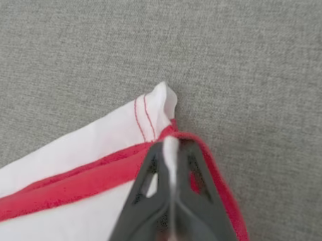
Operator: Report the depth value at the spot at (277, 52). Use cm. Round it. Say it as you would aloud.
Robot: fourteen centimetres
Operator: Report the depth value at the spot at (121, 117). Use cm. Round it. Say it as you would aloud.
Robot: sixteen centimetres
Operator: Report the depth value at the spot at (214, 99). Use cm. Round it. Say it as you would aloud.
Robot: fifteen centimetres
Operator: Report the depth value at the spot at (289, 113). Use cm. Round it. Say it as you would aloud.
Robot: thirteen centimetres
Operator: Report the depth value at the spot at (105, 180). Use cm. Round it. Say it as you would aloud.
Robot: fourteen centimetres
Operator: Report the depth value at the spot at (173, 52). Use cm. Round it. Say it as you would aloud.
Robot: sixteen centimetres
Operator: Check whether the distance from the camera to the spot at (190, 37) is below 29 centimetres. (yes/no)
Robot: yes
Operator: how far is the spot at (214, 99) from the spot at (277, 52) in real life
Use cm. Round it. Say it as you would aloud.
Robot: three centimetres
